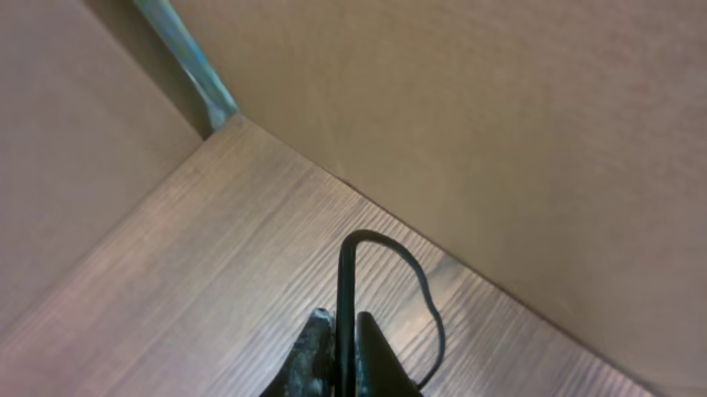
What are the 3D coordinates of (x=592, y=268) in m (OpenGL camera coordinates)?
(0.166, -0.049, -0.243)

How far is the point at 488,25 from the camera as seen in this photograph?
5.98 inches

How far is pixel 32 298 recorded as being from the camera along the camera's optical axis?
456 mm

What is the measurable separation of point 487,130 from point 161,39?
0.405 metres

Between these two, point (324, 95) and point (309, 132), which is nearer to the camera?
point (324, 95)

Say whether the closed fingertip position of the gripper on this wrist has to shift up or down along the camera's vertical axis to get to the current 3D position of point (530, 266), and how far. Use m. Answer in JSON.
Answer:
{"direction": "down", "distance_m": 0.024}

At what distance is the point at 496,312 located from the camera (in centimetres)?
38.7

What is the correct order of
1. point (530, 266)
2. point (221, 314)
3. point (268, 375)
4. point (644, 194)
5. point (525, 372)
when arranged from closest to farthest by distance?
1. point (644, 194)
2. point (530, 266)
3. point (525, 372)
4. point (268, 375)
5. point (221, 314)

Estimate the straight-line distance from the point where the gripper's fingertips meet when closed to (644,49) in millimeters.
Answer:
134

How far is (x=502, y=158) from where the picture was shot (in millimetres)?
216

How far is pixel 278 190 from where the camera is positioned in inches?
19.27

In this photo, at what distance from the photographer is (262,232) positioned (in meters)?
0.466

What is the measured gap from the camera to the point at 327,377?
2.46 inches

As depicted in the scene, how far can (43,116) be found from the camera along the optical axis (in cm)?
35.8

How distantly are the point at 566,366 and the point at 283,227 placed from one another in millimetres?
348

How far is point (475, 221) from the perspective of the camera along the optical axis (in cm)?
30.7

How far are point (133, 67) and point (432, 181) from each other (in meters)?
0.357

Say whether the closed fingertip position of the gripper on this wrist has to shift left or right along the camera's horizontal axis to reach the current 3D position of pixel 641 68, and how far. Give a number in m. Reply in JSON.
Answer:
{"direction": "right", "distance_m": 0.104}

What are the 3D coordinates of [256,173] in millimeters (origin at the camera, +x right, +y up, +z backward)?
(-131, 32, -505)

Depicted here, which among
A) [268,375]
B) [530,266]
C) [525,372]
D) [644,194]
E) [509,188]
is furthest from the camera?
[268,375]

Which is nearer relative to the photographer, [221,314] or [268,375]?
[268,375]

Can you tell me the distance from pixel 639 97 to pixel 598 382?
0.335 metres

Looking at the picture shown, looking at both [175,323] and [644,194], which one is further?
[175,323]

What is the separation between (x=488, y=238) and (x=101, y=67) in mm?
427

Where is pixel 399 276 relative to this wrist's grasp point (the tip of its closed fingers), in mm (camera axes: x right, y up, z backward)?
(57, -58, -323)

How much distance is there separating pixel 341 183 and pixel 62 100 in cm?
31.8

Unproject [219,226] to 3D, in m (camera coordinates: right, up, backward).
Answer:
(-0.175, -0.040, -0.478)
